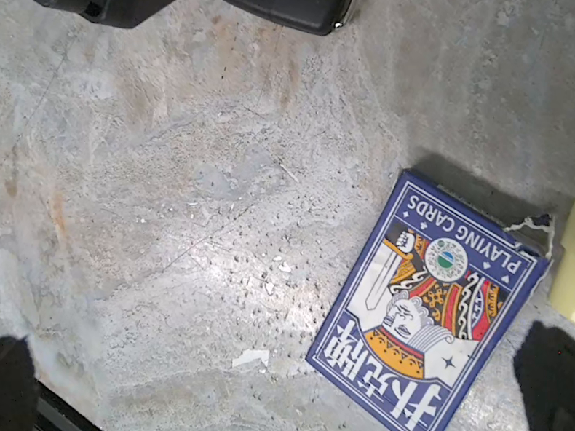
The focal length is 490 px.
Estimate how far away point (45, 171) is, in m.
0.30
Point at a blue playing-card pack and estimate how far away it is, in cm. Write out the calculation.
Pixel: (444, 277)
Endpoints: (361, 405), (478, 213)
Span in pixels = sqrt((478 - 361)^2 + (405 - 213)^2) = 225 px
Real span ≈ 8.6 cm
Distance = focal length * real span / span in pixels = 490 * 8.6 / 225 = 18.7 cm
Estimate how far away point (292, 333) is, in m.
0.23
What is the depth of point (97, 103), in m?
0.28
